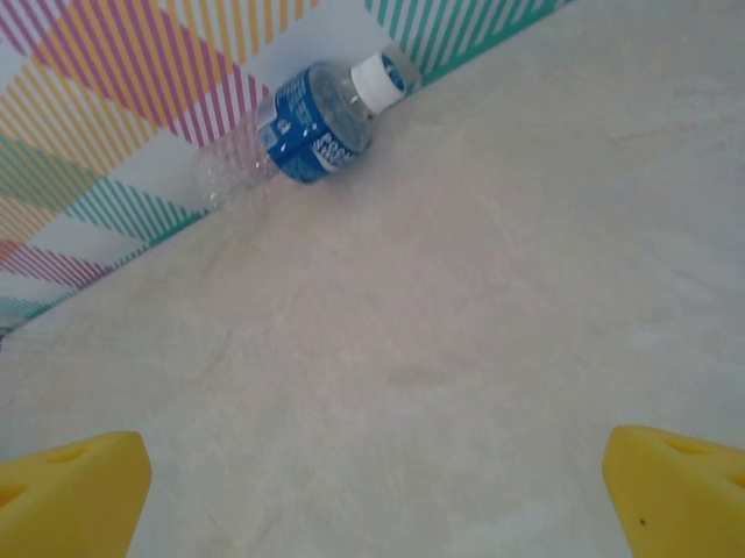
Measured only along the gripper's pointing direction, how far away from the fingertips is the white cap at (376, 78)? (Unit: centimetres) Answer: 22.4 centimetres more.
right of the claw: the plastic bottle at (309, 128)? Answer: No
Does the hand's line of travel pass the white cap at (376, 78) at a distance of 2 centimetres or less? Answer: No
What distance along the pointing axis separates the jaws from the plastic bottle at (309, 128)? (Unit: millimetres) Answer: Close to 219 millimetres.
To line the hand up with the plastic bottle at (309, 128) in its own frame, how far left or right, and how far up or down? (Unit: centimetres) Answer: Move 3.7 centimetres left and 3.3 centimetres up.
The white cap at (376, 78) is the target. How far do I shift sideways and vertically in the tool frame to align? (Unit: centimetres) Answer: Shift 0.3 centimetres right and 6.1 centimetres up.
